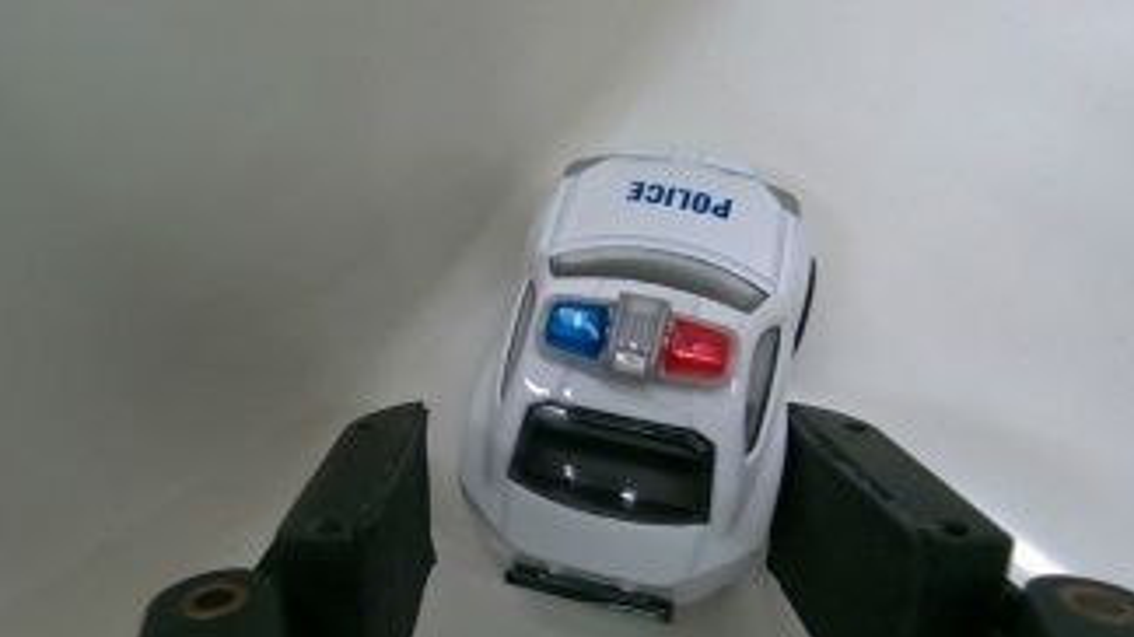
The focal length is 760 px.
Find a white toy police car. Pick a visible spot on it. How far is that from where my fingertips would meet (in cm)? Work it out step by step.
Where the fingertips would meet: at (597, 463), depth ≈ 11.2 cm
White toy police car: at (624, 446), depth ≈ 8.6 cm
Ahead = object depth - fingertip depth = 8.6 - 11.2 = -2.6 cm
Right of the fingertips ≈ 0.1 cm
Down from the fingertips ≈ -0.3 cm
Total distance = √(ahead² + right² + down²) = √((-2.6)² + 0.1² + (-0.3)²) = 2.6 cm
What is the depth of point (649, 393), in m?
0.09
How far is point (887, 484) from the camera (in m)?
0.08
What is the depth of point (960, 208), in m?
0.12
